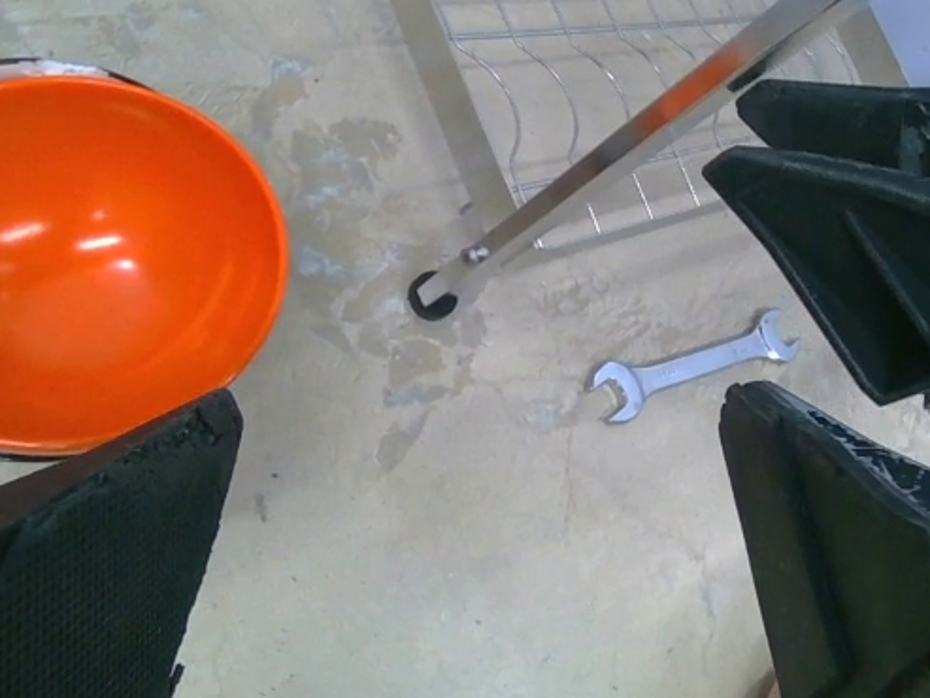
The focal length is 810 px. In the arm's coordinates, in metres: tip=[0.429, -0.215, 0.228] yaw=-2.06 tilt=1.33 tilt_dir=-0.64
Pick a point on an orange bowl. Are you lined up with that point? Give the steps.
Orange bowl: pixel (49, 257)
Going straight down, the gripper lands at: (235, 536)
Gap right in the picture: about -0.082 m
Gap up in the picture: about 0.065 m
Picture right, in the arm's axes = (cos(yaw), sin(yaw)) = (cos(-2.06), sin(-2.06)) = (-0.470, -0.883)
Picture up, in the arm's axes = (-sin(yaw), cos(yaw)) = (0.883, -0.470)
Move = gap right * picture right + gap up * picture up = -0.082 * (-0.470, -0.883) + 0.065 * (0.883, -0.470) = (0.096, 0.042) m
Target = tip + move = (0.429, -0.215) + (0.096, 0.042) = (0.525, -0.173) m
Length of the move = sqrt(0.096^2 + 0.042^2) = 0.105 m
Lined up (within 0.02 m)? 0.105 >= 0.02, so no
